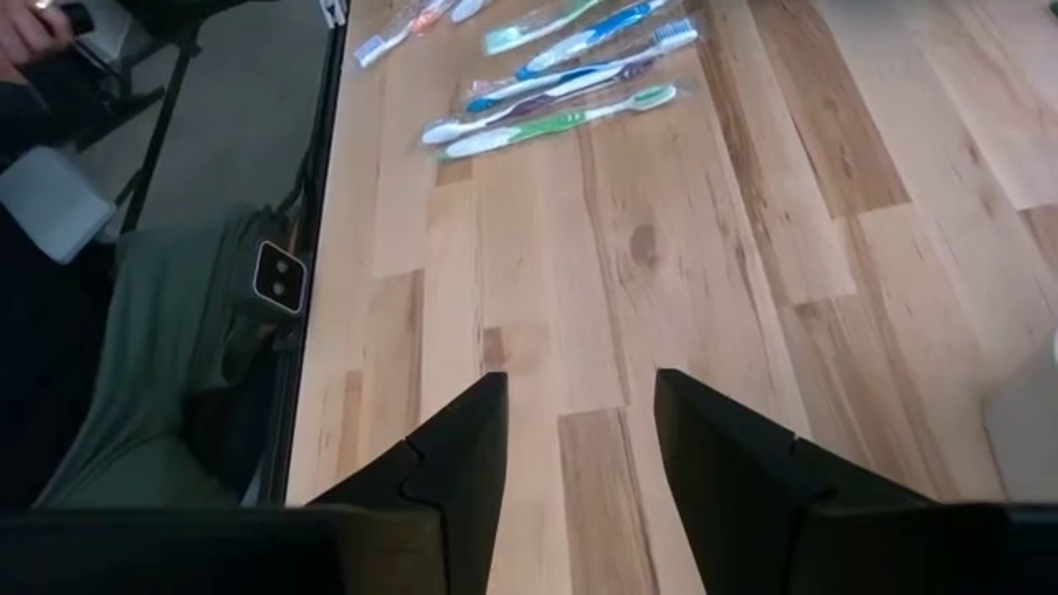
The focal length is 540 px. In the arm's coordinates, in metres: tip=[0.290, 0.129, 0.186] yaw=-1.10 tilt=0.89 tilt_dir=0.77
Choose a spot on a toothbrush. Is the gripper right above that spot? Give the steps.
Toothbrush: pixel (652, 98)
Spot straight below the gripper: (691, 499)
Gap right in the image ≈ 0.009 m (measured parallel to the ground, though from here the point appears left of the landing spot)
Gap up in the image ≈ 0.274 m
Image right, in the arm's axes = (cos(yaw), sin(yaw)) = (cos(-1.10), sin(-1.10)) = (0.454, -0.891)
Image up, in the arm's axes = (-sin(yaw), cos(yaw)) = (0.891, 0.454)
Move = gap right × image right + gap up × image up = 0.009 × (0.454, -0.891) + 0.274 × (0.891, 0.454) = (0.248, 0.116) m
Target = tip + move = (0.290, 0.129) + (0.248, 0.116) = (0.538, 0.245) m
Distance to move = √(0.248² + 0.116²) = 0.274 m
Lined up (within 0.02 m)? 0.274 ≥ 0.02, so no
